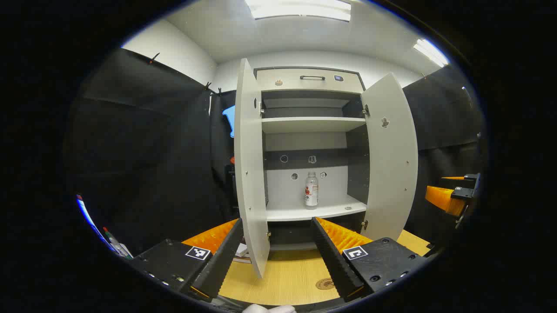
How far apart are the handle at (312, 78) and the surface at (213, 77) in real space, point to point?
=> 159.3 centimetres
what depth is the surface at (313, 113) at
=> 74.7 centimetres
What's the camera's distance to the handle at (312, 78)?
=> 50.1 centimetres
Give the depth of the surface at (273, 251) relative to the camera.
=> 50.1 centimetres
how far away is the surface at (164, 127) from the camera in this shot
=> 59.9 centimetres
